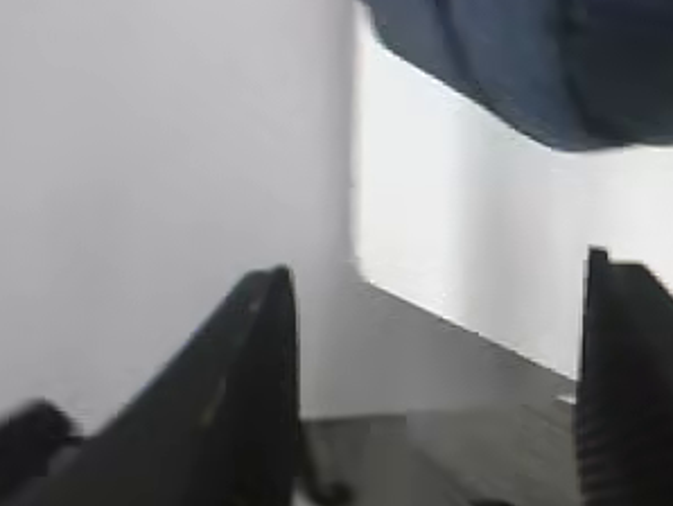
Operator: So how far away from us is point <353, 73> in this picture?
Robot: approx. 88.9 centimetres
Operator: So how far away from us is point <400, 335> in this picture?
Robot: approx. 90.2 centimetres
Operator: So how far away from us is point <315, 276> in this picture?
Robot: approx. 87.5 centimetres
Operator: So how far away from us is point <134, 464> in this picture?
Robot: approx. 8.4 centimetres
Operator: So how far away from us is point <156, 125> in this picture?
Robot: approx. 83.0 centimetres
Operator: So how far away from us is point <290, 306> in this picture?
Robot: approx. 11.3 centimetres
